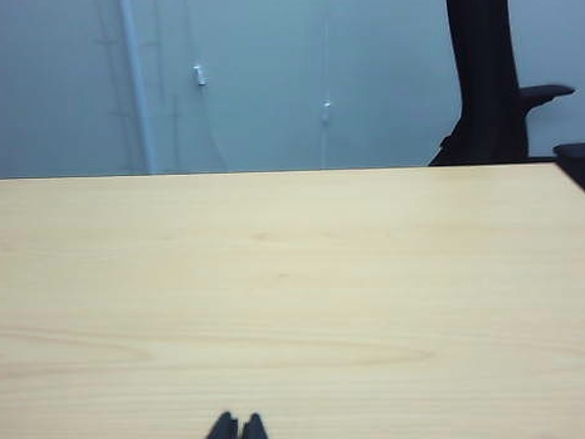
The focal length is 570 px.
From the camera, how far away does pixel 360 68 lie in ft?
5.833

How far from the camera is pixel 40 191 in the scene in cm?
70.6

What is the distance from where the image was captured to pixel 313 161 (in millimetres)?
1907

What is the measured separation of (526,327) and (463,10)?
36.84 inches

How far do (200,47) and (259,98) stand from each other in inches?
9.46

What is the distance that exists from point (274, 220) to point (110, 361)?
246 mm

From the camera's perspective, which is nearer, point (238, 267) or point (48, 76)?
point (238, 267)

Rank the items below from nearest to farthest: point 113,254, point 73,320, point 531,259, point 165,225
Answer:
point 73,320
point 531,259
point 113,254
point 165,225

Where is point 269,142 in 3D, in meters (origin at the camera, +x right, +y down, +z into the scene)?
(-0.075, -0.255, 1.894)

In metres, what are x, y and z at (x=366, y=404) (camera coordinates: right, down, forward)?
(0.045, 0.112, 0.348)

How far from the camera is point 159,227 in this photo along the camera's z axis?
1.959 feet

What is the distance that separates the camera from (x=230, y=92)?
1.838 metres

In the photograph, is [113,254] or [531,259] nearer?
[531,259]

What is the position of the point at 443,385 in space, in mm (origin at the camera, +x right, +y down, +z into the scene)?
(95, 104, 360)

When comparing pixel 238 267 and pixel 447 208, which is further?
pixel 447 208

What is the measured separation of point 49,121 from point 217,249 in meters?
1.590

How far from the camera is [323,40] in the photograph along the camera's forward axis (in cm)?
175.6

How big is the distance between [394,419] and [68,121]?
181.7cm

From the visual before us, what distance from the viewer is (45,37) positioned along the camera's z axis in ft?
5.882

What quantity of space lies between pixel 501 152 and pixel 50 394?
42.63 inches

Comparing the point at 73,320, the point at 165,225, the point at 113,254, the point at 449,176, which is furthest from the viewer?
the point at 449,176

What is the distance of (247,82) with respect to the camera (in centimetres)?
182.1

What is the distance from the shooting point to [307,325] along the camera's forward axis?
1.394 ft
